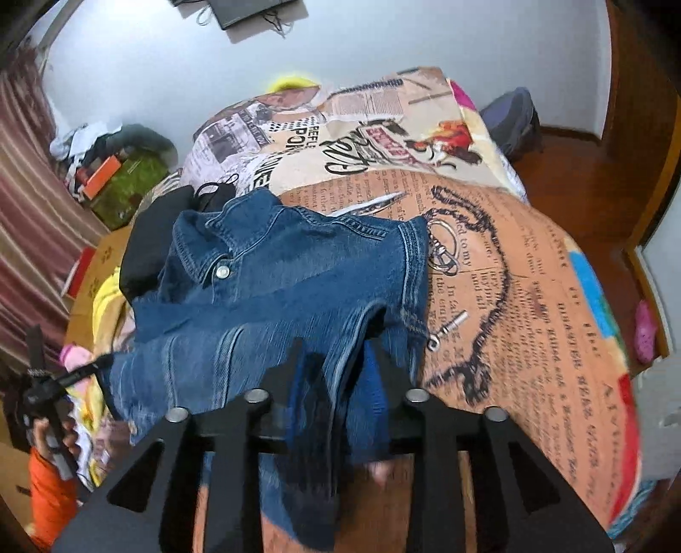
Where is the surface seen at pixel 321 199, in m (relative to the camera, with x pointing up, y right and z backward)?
(0.098, -0.013, -0.304)

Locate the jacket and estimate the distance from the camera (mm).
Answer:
(276, 272), 281 mm

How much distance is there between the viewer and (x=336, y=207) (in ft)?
0.956

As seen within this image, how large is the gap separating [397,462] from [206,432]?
11.2cm

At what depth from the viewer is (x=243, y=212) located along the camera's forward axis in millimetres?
320

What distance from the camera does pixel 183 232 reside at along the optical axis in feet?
1.029

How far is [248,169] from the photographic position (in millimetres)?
441

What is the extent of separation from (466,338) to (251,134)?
648mm

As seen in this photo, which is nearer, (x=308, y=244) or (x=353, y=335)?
(x=353, y=335)

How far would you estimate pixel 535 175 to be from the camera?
3.193ft

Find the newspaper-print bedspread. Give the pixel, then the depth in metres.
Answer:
(532, 297), 0.182 metres

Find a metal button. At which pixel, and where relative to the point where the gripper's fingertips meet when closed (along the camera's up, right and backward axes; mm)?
[221,272], offset (48, -143, -186)

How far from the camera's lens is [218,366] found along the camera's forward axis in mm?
143

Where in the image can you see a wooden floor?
[575,162]

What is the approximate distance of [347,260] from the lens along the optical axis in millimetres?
220

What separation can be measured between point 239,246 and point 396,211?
0.198 metres

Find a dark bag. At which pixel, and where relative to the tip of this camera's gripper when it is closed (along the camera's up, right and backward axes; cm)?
[510, 119], offset (83.4, 87.7, -74.7)

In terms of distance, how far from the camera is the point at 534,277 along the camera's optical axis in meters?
0.192

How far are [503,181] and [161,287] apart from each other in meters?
0.618

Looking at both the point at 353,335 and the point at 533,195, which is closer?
the point at 353,335

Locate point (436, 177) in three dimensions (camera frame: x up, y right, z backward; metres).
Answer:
(0.123, 0.124, -0.277)

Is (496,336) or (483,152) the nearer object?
(496,336)
